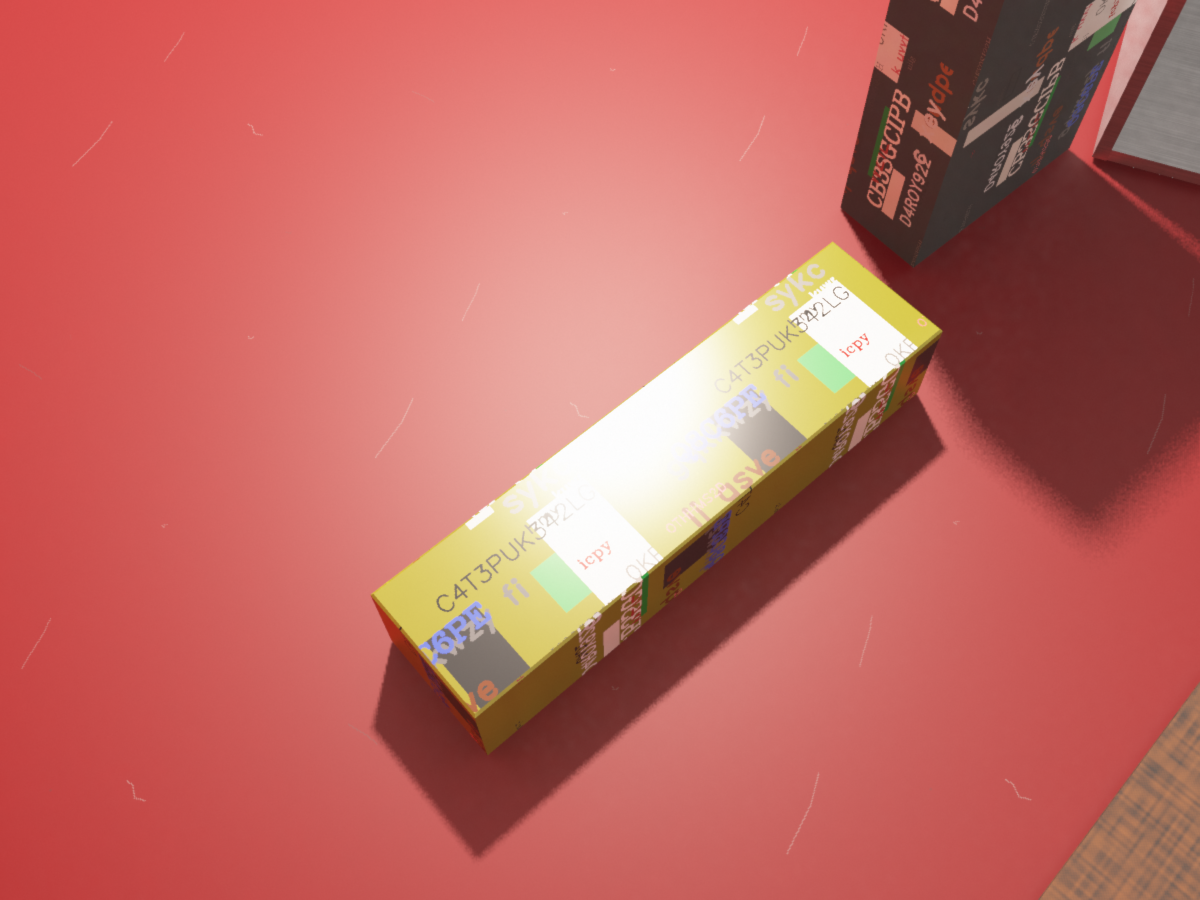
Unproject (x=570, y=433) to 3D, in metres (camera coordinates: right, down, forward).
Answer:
(-0.010, -0.006, 0.421)

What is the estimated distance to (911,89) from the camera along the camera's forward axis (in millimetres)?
396

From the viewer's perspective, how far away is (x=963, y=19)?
361mm

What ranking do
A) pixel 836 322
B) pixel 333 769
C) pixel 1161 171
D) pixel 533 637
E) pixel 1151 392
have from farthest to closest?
pixel 1161 171, pixel 1151 392, pixel 836 322, pixel 333 769, pixel 533 637

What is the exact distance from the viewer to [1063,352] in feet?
1.425

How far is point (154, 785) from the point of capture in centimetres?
36.6

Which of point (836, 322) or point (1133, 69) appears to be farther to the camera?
point (1133, 69)

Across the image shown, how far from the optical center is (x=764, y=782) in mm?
364

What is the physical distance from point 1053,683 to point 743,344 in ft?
0.459

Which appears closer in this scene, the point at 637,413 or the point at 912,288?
the point at 637,413

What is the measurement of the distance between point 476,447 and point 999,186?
213 mm

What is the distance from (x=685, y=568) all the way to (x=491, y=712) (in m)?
0.075

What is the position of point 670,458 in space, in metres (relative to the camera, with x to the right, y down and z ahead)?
(0.021, 0.003, 0.372)

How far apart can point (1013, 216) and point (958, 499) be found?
0.123 m

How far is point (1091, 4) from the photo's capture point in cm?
39.1

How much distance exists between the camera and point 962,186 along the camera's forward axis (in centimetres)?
42.7

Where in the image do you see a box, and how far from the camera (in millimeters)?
(654, 494), 366 millimeters

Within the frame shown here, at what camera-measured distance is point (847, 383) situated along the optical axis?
0.384 meters
